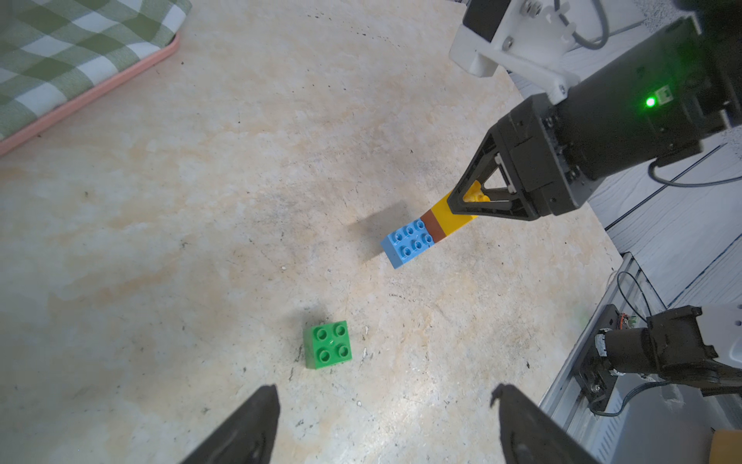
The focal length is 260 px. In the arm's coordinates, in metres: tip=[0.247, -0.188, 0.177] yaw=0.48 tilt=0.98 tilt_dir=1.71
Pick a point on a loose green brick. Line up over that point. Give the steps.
Loose green brick: pixel (327, 344)
Where the gripper would land: (298, 380)
Gap right in the image ≈ 0.014 m
Gap up in the image ≈ 0.025 m
Image right, in the arm's axes = (cos(yaw), sin(yaw)) = (cos(0.48), sin(0.48)) = (0.887, 0.462)
Image up, in the arm's axes = (-sin(yaw), cos(yaw)) = (-0.462, 0.887)
Move = gap right × image right + gap up × image up = 0.014 × (0.887, 0.462) + 0.025 × (-0.462, 0.887) = (0.001, 0.029) m
Target = tip + move = (0.247, -0.188) + (0.001, 0.029) = (0.248, -0.159) m
Distance to move = √(0.001² + 0.029²) = 0.029 m
Lined up already (within 0.02 m)? 0.029 ≥ 0.02, so no
